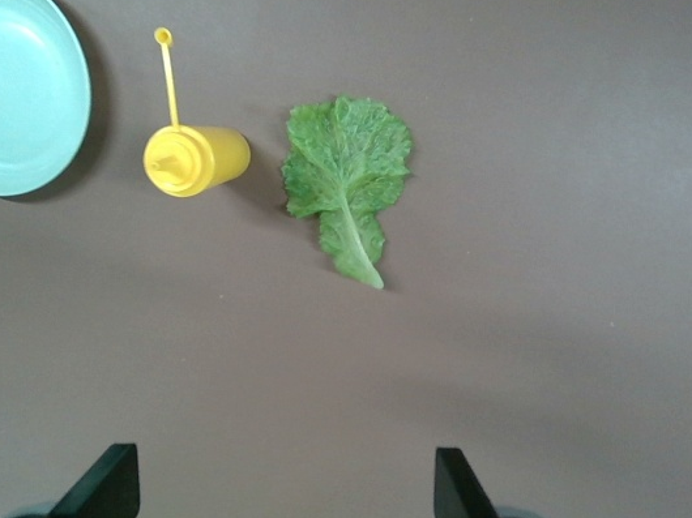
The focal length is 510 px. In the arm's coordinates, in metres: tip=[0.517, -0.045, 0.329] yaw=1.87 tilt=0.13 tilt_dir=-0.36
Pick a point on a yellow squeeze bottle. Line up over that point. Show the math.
Yellow squeeze bottle: pixel (188, 161)
Where the gripper would land: (337, 265)
Offset right in the picture ≈ -0.088 m
Offset up in the picture ≈ 0.095 m
Picture right, in the arm's axes = (cos(yaw), sin(yaw)) = (cos(1.87), sin(1.87)) = (-0.295, 0.956)
Picture up, in the arm's axes = (-sin(yaw), cos(yaw)) = (-0.956, -0.295)
Move = offset right × picture right + offset up × picture up = -0.088 × (-0.295, 0.956) + 0.095 × (-0.956, -0.295) = (-0.065, -0.112) m
New position = tip + move = (0.517, -0.045) + (-0.065, -0.112) = (0.452, -0.157) m
Length of the move = √((-0.065)² + (-0.112)²) = 0.129 m
Already lined up (within 0.02 m)? 0.129 ≥ 0.02, so no
